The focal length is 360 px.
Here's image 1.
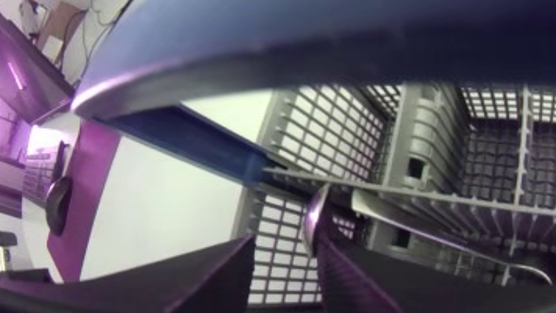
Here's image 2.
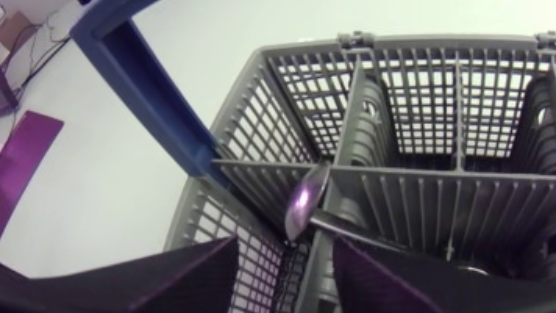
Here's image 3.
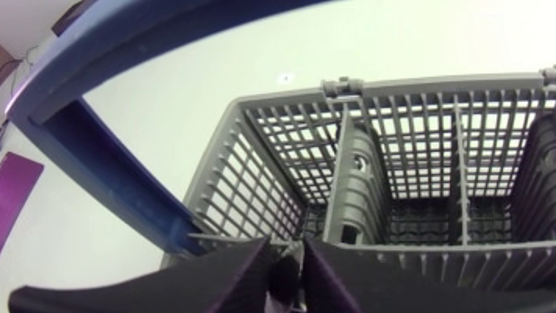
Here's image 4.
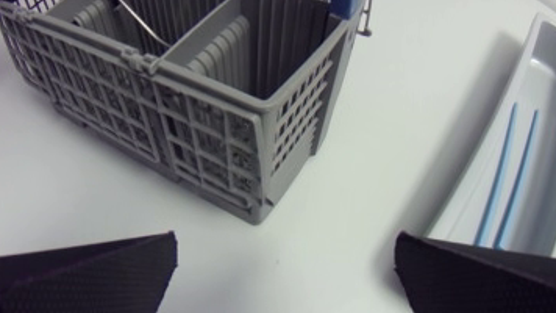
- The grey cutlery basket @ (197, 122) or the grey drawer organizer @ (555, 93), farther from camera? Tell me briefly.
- The grey drawer organizer, I'd say.
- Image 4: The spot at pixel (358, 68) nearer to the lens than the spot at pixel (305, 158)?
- No.
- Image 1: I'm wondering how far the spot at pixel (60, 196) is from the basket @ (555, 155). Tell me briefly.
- The distance is about 76.2 cm.
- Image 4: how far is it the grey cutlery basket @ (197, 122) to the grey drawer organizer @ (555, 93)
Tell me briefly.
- I get 39.5 cm.
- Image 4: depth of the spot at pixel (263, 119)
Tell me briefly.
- Maybe 12.5 cm.
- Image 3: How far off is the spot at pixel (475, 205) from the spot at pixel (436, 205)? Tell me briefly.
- Straight line: 2.7 cm.
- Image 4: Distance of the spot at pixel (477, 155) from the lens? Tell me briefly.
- About 20.5 cm from the camera.
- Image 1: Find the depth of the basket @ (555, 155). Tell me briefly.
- 18.2 cm, roughly.
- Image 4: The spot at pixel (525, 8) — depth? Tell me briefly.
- About 42.1 cm.
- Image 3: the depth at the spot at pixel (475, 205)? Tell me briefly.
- The camera is 20.3 cm from the spot at pixel (475, 205).
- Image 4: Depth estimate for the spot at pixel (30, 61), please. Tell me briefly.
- The spot at pixel (30, 61) sits about 19.1 cm away.
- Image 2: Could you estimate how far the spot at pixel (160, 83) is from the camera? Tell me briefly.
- It's 12.3 cm away.
